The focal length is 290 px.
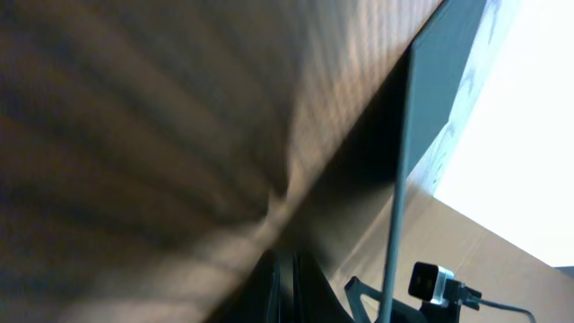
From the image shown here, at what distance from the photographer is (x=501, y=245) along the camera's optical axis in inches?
34.07

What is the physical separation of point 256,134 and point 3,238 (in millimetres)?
52

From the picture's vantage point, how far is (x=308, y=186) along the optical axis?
0.407 ft

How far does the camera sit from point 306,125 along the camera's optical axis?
95 millimetres

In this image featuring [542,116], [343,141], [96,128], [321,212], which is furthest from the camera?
[542,116]

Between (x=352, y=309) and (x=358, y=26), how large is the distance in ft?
0.930

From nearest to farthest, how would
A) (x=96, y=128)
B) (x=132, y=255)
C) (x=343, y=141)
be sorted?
(x=96, y=128) < (x=132, y=255) < (x=343, y=141)

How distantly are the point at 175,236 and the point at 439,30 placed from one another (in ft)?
0.480

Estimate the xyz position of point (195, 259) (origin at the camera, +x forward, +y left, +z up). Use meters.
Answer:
(0.088, 0.029, -0.029)

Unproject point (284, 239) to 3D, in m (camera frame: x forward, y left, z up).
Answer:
(0.136, 0.002, -0.036)

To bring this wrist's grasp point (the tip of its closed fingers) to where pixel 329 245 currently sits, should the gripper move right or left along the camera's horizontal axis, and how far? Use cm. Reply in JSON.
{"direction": "right", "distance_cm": 3.0}

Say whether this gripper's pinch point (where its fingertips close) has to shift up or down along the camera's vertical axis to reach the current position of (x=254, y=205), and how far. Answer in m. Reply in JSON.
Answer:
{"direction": "up", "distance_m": 0.019}

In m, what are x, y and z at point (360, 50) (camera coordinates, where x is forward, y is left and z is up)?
(0.095, -0.023, 0.037)

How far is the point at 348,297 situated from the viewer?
0.980 ft

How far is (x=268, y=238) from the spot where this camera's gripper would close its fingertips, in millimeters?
27

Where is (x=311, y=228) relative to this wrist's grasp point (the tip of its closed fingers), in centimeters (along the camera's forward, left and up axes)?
(6.3, -1.3, -0.2)

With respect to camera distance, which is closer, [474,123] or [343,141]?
[343,141]

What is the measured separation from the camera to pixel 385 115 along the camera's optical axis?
0.150 meters

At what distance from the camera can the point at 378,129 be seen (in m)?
0.155

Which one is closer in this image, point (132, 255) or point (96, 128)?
point (96, 128)

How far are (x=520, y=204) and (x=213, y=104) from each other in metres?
0.785

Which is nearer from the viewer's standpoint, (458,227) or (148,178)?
(148,178)

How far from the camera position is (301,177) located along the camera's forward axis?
114mm

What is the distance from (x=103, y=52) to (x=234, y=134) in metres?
0.034

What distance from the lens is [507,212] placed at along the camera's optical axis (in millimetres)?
713

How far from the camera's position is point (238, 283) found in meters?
0.124

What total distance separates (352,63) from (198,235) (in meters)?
0.073
